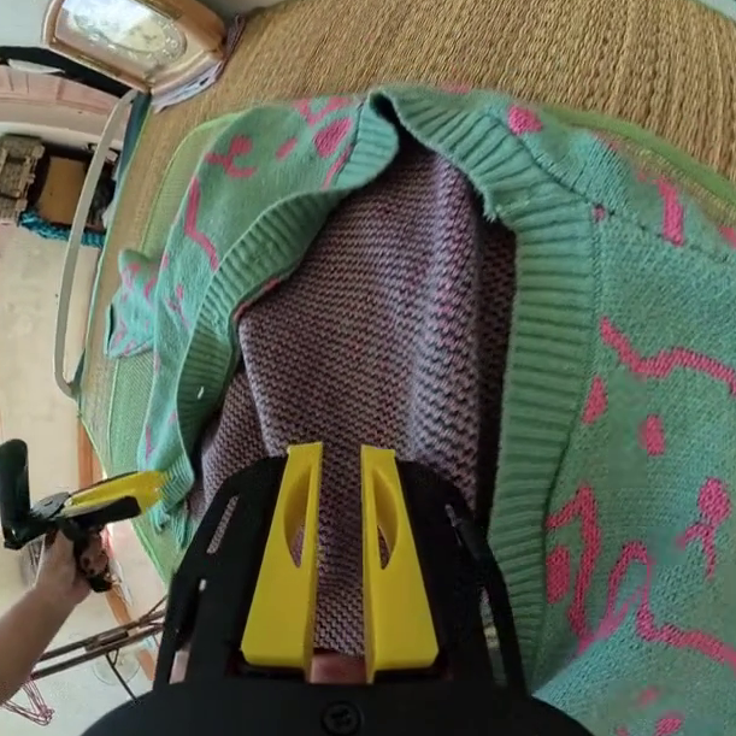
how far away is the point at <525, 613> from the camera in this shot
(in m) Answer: From the viewpoint of this photo, the point at <525, 613> is 0.139 metres away.
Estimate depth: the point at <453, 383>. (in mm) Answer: In camera coordinates, the point at <453, 383> has a depth of 151 millimetres.
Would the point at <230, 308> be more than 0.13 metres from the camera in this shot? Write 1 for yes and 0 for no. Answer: 1
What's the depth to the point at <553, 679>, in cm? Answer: The depth of the point at <553, 679> is 12.0 centimetres.
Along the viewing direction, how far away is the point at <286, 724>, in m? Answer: In this image, the depth of the point at <286, 724> is roughly 0.030 metres.
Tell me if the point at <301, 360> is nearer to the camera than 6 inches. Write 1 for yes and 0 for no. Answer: 0
